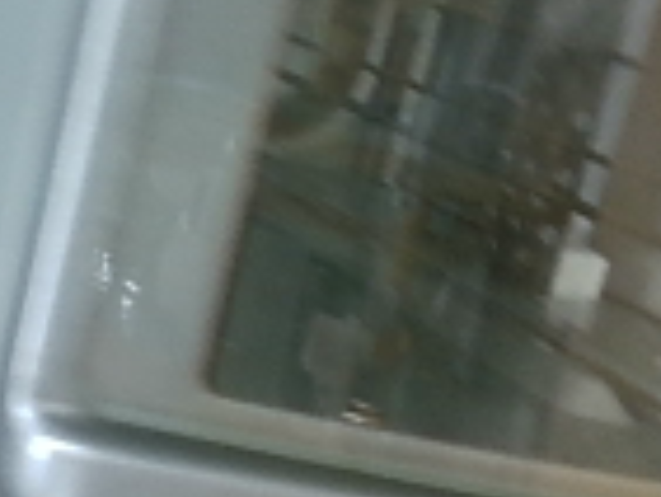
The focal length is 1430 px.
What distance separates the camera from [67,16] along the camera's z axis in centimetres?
18.4

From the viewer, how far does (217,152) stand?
185 mm

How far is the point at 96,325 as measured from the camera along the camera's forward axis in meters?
0.187

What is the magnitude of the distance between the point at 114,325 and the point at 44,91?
33mm

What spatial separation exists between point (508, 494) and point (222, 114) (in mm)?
69

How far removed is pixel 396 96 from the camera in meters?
0.396

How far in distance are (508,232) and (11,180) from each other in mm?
165

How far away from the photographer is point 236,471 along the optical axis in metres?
0.193

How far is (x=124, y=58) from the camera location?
17.9 centimetres

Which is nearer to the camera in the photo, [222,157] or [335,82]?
[222,157]

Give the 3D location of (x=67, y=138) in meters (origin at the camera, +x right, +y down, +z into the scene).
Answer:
(-0.034, -0.014, 0.183)

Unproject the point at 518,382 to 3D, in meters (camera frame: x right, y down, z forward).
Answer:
(0.032, 0.022, 0.250)

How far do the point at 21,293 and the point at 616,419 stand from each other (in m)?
0.105

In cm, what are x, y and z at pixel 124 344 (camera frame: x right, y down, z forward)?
(-2.7, 1.3, 18.9)

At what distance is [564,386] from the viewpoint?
247 millimetres

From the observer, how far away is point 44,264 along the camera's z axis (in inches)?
7.33

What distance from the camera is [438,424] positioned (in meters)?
0.213

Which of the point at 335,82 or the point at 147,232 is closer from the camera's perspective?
the point at 147,232

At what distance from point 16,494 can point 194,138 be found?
0.174ft

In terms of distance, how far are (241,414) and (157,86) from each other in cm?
4.6
